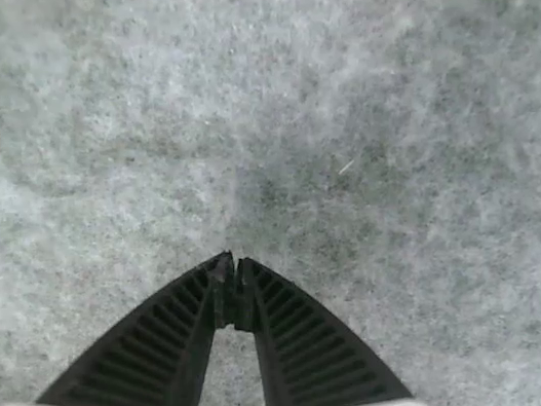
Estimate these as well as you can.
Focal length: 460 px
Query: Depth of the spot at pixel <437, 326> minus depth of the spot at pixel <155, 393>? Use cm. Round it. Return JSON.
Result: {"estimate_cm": 6}
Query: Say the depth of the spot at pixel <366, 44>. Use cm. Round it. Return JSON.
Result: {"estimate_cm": 12}
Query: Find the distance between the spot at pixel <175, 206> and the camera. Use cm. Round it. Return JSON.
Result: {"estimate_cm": 13}
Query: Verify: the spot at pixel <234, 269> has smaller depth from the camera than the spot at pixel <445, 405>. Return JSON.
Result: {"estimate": true}
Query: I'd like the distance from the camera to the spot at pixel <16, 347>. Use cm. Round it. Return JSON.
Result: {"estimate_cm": 13}
